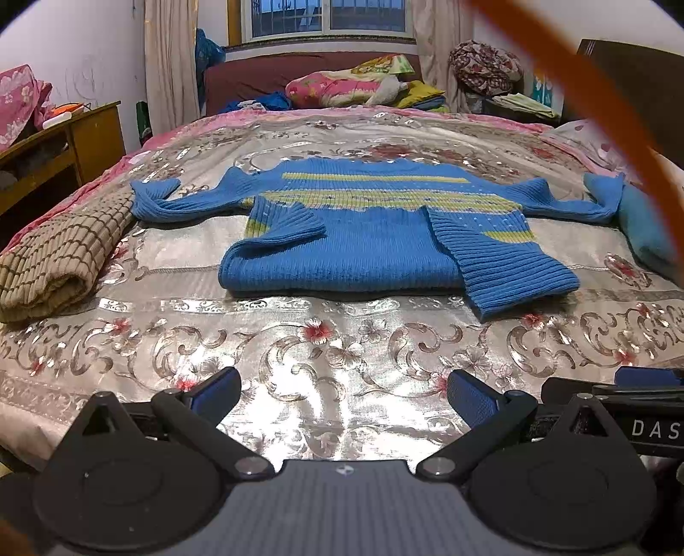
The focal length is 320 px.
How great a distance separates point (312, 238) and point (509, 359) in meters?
0.21

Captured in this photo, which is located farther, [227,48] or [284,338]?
[227,48]

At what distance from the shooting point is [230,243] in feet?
1.04

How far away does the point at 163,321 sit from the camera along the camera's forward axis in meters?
0.24

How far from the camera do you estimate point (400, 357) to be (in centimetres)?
21.6

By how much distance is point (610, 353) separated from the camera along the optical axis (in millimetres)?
202

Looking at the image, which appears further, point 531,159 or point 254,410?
point 531,159

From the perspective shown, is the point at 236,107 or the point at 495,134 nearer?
the point at 495,134

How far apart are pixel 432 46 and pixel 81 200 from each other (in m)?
2.22

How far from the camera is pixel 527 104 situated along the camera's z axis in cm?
133.1

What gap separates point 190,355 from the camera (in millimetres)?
213

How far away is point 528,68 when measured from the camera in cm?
145.3

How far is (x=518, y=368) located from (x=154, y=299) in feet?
1.01

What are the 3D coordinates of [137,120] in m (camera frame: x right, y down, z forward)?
(-1.580, -1.351, 1.774)

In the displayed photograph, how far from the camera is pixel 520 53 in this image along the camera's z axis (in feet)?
4.76

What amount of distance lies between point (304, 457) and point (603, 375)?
0.23 metres

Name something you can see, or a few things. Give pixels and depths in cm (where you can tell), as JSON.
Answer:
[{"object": "bedspread", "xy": [342, 342], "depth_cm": 22.6}, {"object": "blue sweater", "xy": [355, 252], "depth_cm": 28.0}, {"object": "ribbed hem", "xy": [505, 261], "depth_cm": 25.3}, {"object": "folded checked cloth", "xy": [56, 257]}]

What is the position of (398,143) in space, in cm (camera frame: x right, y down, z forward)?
(12.3, -34.8, 65.7)
